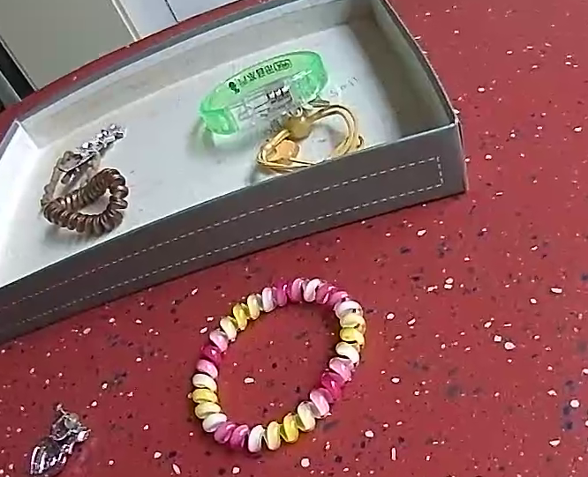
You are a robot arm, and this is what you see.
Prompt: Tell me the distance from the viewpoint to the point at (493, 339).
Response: The point at (493, 339) sits about 18 cm away.

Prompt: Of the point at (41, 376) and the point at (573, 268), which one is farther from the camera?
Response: The point at (41, 376) is the more distant one.

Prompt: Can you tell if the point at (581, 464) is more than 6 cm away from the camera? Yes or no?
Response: yes

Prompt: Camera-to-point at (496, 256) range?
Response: Around 20 cm.

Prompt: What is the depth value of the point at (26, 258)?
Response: Maybe 31 cm.

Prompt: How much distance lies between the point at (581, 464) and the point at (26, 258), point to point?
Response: That's roughly 31 cm.

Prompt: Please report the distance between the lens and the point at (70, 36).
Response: Roughly 98 cm from the viewpoint.

